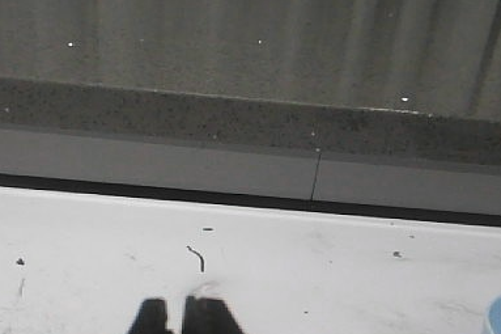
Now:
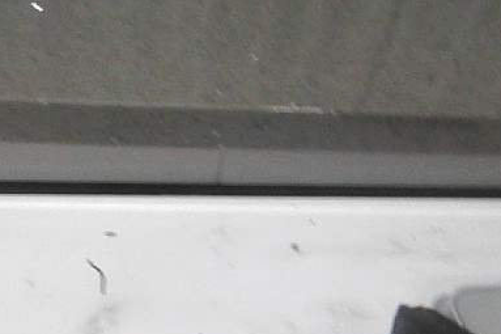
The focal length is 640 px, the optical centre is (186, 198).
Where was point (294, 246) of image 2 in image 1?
[396, 254]
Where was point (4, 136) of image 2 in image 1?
[113, 129]
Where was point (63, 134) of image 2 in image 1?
[168, 129]
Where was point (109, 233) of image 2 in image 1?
[206, 229]
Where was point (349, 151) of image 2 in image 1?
[450, 165]
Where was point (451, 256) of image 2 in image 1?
out of view
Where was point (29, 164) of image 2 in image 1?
[131, 162]
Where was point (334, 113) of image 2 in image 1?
[436, 120]
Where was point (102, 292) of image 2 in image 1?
[203, 271]
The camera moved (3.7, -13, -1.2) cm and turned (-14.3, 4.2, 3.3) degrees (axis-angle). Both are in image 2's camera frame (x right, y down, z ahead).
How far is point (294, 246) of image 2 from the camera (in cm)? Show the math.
Same point in image 1: (396, 254)
Lens distortion: small
Without the rotation = (396, 254) rotated by (14.3, -4.2, -3.3) degrees = (345, 83)
Shift in y = 83 - 246 = -163 px
Pixels from centre = 83 - 198 = -115 px
Depth = (focal length · move down - pixels from centre · move ahead) / shift = (640 · (-13) - (-115) · (-1.2)) / (-163) = (-8320 - 138) / (-163) = -8458 / (-163) = 51.9 cm
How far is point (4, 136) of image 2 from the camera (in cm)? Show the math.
Same point in image 1: (113, 129)
Lens distortion: small
Without the rotation = (113, 129) rotated by (14.3, -4.2, -3.3) degrees = (50, -36)
Shift in y = -36 - 136 = -172 px
Pixels from centre = -36 - 198 = -234 px
Depth = (focal length · move down - pixels from centre · move ahead) / shift = (640 · (-13) - (-234) · (-1.2)) / (-172) = (-8320 - 280.8) / (-172) = -8600.8 / (-172) = 50.0 cm
